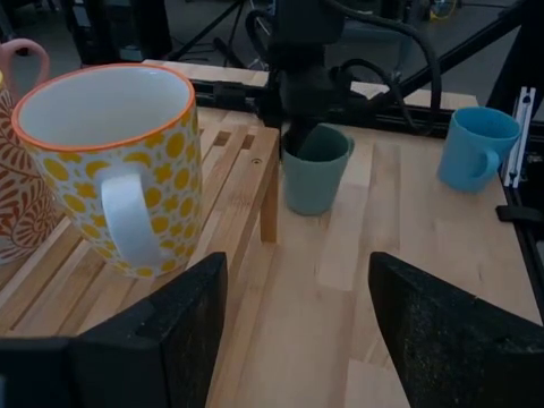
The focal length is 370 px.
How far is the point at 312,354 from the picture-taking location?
1.192 ft

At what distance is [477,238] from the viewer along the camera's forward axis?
0.481 m

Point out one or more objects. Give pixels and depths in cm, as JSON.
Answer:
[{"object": "yellow-dotted mug", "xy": [120, 160], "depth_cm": 15.7}]

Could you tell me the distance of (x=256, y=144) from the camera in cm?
33.6

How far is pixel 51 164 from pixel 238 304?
28.2 cm

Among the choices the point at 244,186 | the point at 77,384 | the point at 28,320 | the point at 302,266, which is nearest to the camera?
the point at 77,384

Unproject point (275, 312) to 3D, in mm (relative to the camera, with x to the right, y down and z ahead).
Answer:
(4, 117, 396)

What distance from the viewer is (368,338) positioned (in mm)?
376

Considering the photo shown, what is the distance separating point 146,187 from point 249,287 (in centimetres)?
27.0

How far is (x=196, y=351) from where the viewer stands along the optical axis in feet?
0.251

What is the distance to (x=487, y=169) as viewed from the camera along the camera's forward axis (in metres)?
0.488

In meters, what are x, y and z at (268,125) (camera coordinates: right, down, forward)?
(-0.005, -0.090, 0.422)

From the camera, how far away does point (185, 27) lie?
322.5 cm

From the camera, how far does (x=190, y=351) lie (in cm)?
7.3

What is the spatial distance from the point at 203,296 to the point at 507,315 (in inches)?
2.35

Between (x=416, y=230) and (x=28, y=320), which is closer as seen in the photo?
(x=28, y=320)

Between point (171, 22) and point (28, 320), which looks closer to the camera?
point (28, 320)

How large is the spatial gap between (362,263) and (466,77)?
269.6cm
